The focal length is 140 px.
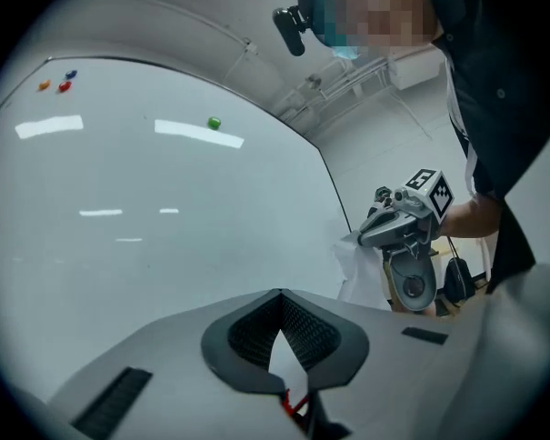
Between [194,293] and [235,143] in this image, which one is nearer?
[194,293]

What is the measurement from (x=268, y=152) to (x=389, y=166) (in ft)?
6.634

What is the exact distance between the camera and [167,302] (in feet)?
0.424

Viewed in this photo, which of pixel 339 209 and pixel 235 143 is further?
pixel 339 209

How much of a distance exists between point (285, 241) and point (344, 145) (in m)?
2.263

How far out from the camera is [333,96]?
65.61 inches

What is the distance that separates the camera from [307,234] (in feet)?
1.251

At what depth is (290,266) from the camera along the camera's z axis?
294 millimetres

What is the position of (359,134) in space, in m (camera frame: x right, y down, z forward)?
(1.291, -1.327, 1.704)

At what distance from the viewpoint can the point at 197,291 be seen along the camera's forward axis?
0.160m

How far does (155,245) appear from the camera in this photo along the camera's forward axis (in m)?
0.144

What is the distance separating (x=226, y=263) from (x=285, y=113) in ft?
7.834

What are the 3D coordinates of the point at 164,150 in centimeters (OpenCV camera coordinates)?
(-18.9, -11.8, 18.3)

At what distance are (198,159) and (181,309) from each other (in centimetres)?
24.6

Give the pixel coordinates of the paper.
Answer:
[356, 269]

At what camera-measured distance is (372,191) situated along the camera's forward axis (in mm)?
1692

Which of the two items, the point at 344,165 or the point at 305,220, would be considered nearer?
the point at 305,220

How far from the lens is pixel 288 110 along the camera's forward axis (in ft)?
5.850
